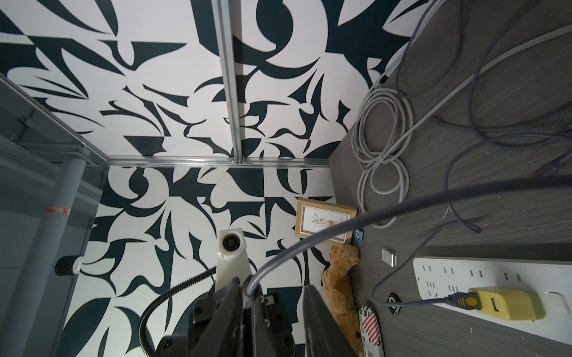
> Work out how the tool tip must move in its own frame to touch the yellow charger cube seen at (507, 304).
right: 25.3 cm, down: 12.2 cm, forward: 7.9 cm
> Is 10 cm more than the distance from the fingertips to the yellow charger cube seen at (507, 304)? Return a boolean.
false
